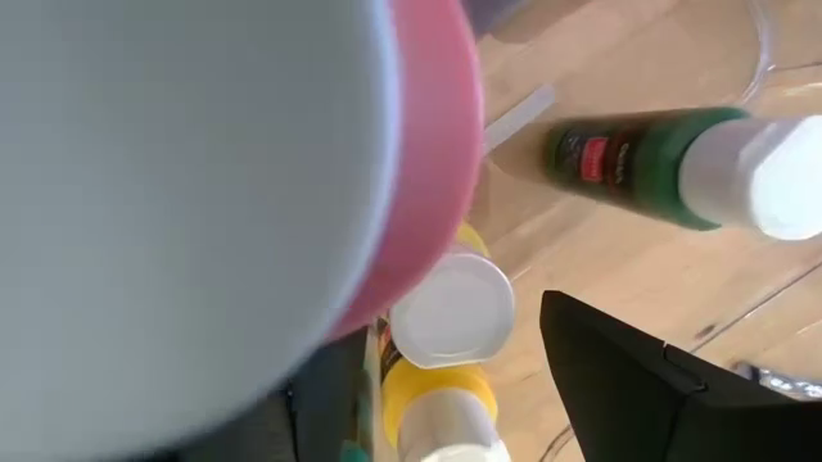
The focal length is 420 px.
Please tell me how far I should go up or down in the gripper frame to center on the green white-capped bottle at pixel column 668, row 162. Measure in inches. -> Up: 1.4 in.
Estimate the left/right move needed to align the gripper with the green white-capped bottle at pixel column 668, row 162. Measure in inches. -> Right: 2.2 in.
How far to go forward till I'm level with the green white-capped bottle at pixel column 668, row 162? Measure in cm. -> 1.2 cm.
